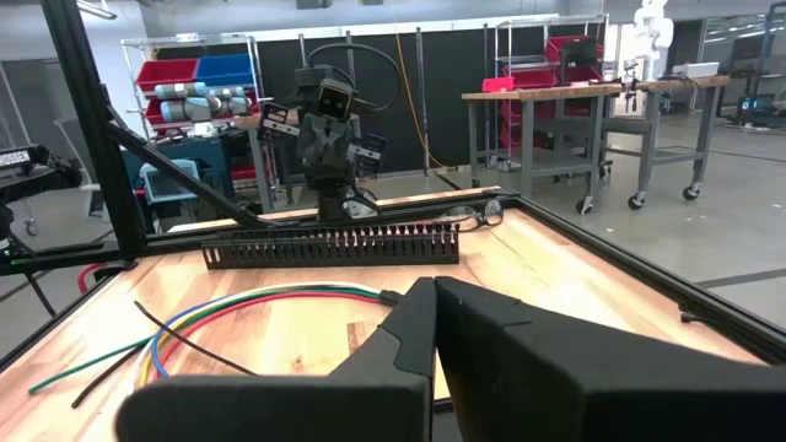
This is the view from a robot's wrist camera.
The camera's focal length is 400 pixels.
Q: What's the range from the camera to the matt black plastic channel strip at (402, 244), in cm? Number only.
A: 58.9
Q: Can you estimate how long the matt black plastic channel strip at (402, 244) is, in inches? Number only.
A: 16.0
